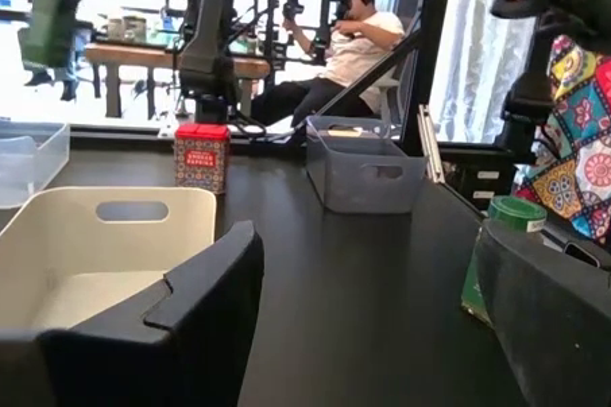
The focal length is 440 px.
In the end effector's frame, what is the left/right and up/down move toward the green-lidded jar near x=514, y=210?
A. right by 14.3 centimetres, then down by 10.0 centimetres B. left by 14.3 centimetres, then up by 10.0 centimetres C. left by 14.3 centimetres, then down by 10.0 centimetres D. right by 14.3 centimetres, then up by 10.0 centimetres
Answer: A.
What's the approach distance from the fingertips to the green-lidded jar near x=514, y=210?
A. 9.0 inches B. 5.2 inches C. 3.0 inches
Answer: A.
